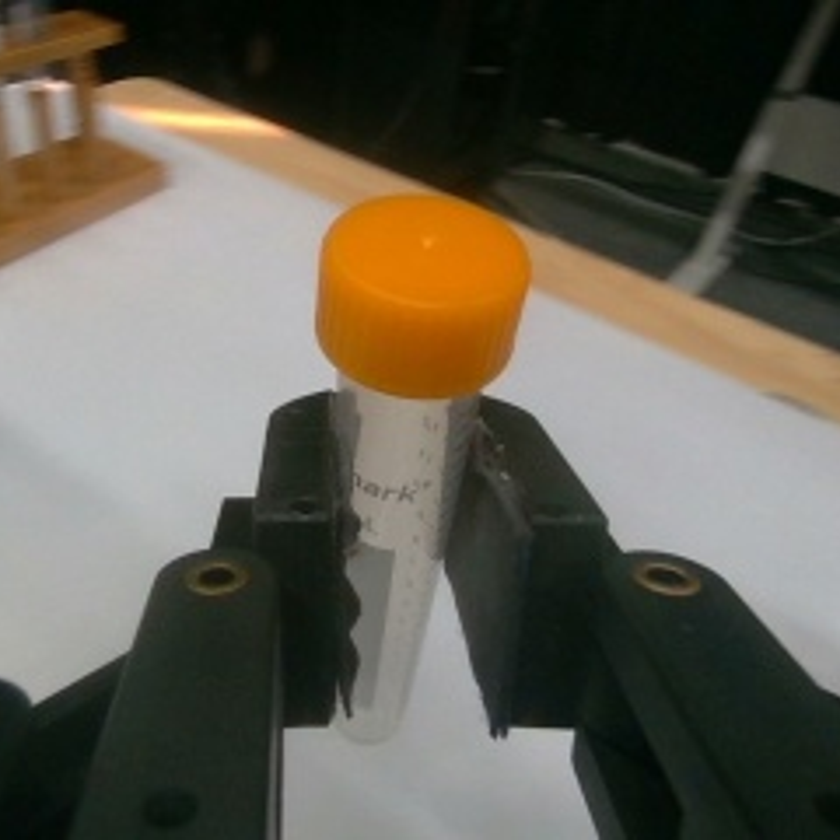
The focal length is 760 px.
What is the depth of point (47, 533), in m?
0.271
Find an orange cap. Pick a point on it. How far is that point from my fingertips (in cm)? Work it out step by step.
Where the fingertips would meet: pixel (380, 463), depth ≈ 11.2 cm
Orange cap: pixel (421, 288), depth ≈ 5.9 cm
Ahead = object depth - fingertip depth = 5.9 - 11.2 = -5.3 cm
Right of the fingertips ≈ -0.1 cm
Down from the fingertips ≈ -1.7 cm
Straight-line distance = √(ahead² + right² + down²) = √((-5.3)² + (-0.1)² + (-1.7)²) = 5.6 cm
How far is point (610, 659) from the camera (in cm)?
6.5
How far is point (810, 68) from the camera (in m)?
1.380
